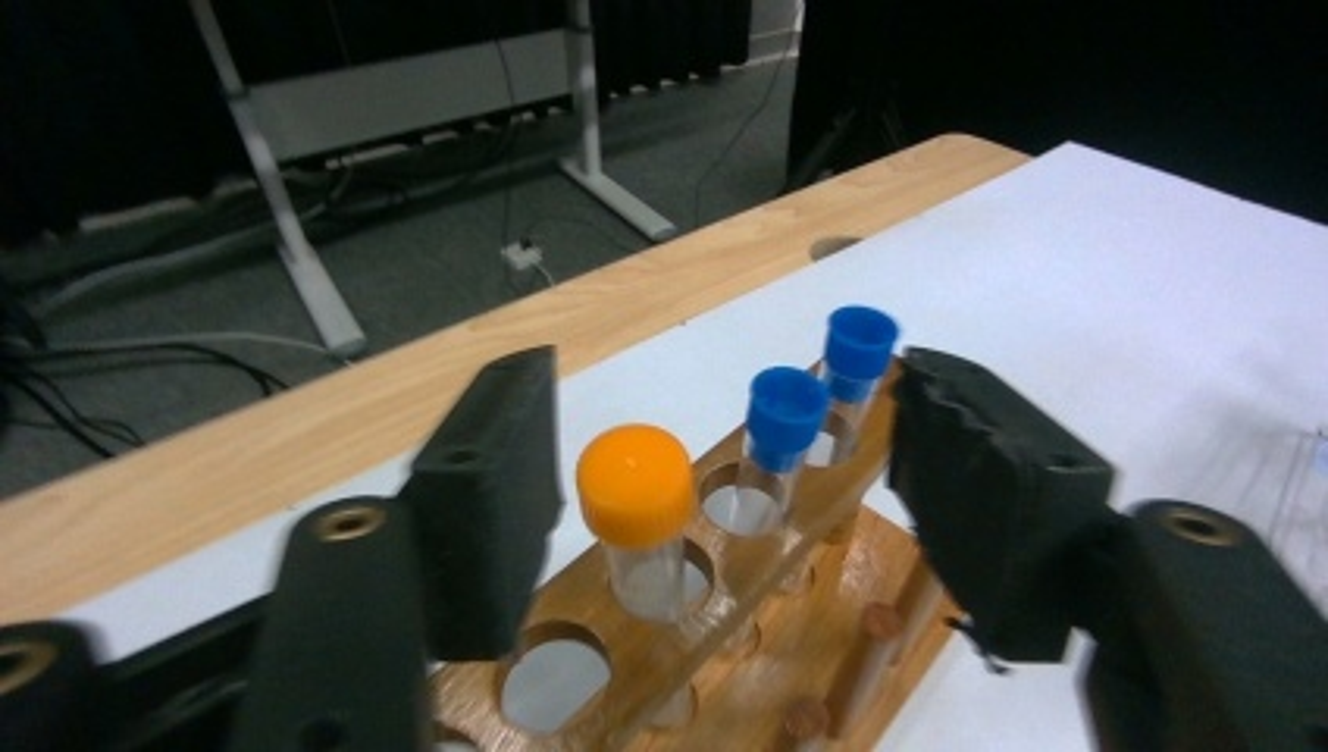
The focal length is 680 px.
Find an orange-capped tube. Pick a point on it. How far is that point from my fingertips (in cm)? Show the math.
Where the fingertips would meet: at (726, 416), depth ≈ 11.2 cm
Orange-capped tube: at (634, 465), depth ≈ 11.9 cm
Forward = object depth − fingertip depth = 11.9 − 11.2 = 0.7 cm
Right of the fingertips ≈ -1.5 cm
Down from the fingertips ≈ 0.9 cm
Distance = √(forward² + right² + down²) = √(0.7² + (-1.5)² + 0.9²) = 1.9 cm
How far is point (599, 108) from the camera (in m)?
2.23
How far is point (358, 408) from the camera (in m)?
0.34
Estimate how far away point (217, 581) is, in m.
0.25
